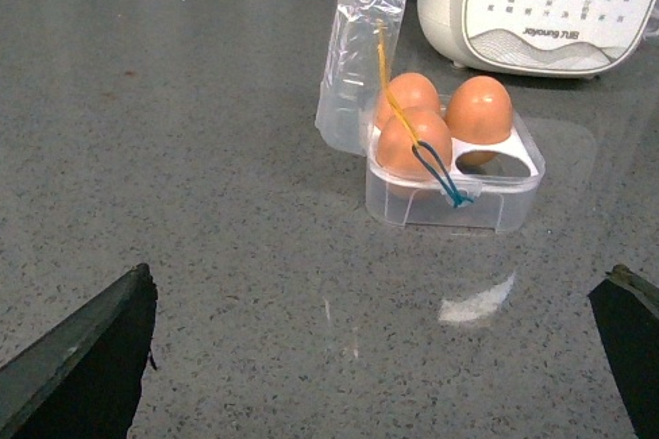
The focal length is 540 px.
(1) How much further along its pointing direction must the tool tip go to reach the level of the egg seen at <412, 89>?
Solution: 23.5 centimeters
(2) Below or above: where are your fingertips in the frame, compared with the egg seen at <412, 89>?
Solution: below
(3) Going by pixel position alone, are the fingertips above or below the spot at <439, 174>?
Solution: below
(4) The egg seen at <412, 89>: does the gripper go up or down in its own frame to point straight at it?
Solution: down
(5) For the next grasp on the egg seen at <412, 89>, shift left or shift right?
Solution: right
